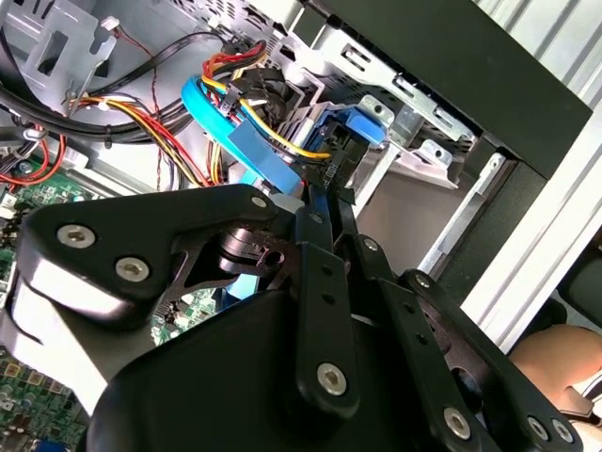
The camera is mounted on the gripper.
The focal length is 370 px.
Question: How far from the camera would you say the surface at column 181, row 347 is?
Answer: 6.5 cm.

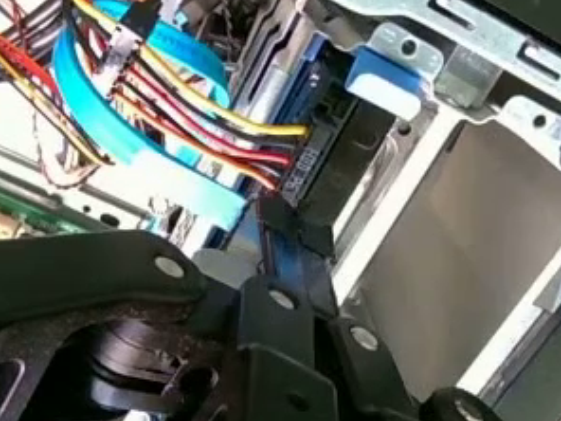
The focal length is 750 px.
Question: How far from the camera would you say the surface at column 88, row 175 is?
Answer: 33.2 cm.

